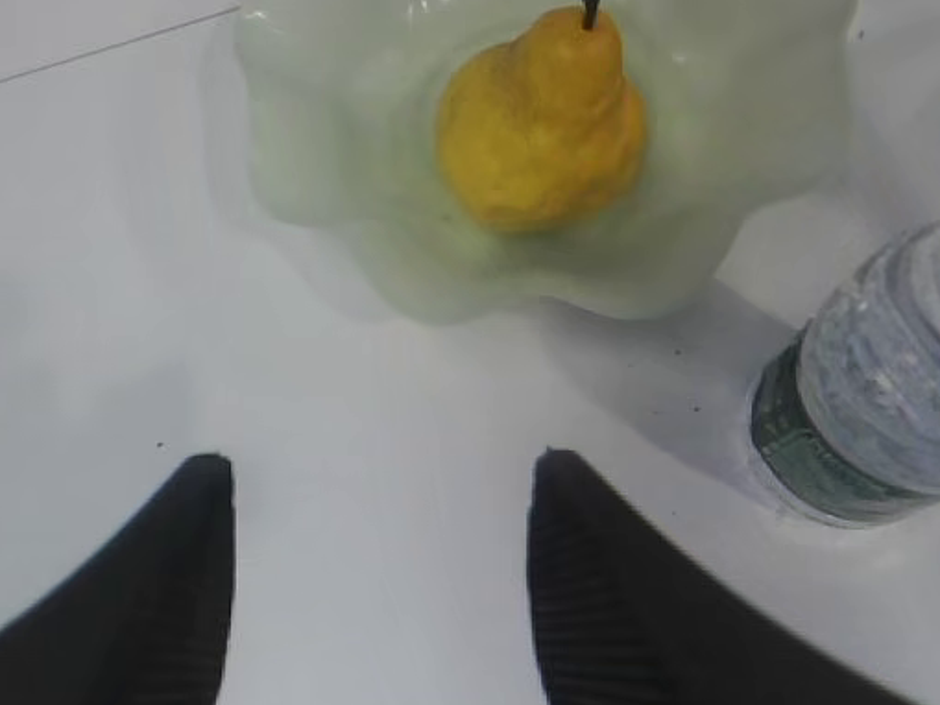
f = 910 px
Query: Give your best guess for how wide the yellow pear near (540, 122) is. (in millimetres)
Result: 70 mm
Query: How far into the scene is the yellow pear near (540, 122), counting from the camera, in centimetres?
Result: 30.0 cm
